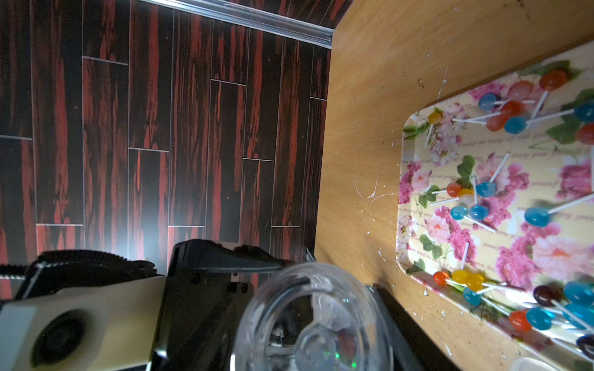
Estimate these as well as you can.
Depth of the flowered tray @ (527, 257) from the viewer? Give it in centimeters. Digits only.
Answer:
17.5
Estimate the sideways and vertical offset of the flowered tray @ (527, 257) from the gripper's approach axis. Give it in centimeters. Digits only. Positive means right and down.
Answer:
(19.0, 4.2)
